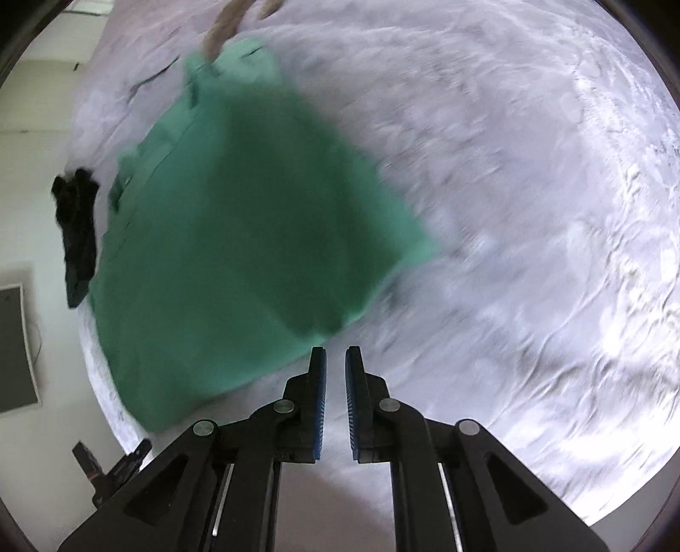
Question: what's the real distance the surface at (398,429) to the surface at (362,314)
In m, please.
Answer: I'd say 0.089 m.

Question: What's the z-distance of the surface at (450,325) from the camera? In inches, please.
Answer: Estimated at 5.0 in.

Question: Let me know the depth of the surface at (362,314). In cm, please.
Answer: It's about 15.0 cm away.

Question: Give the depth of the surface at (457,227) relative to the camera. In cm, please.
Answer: I'd say 12.3 cm.

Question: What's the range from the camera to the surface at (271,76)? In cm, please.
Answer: Approximately 16.3 cm.

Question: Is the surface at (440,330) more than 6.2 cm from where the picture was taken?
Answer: Yes

